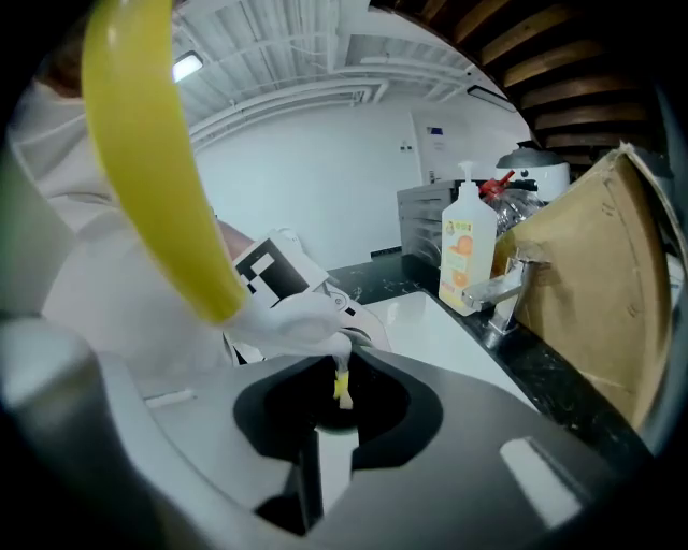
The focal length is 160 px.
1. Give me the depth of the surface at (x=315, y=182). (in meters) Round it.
2.01 m, roughly.
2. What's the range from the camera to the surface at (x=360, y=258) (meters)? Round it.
2.45 m, roughly.
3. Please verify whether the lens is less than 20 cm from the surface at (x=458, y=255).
Nope
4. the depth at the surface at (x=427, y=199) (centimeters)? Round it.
Depth: 68 cm.
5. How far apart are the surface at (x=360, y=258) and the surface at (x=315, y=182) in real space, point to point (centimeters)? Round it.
~127 cm
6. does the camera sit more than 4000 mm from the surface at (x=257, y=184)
Nope
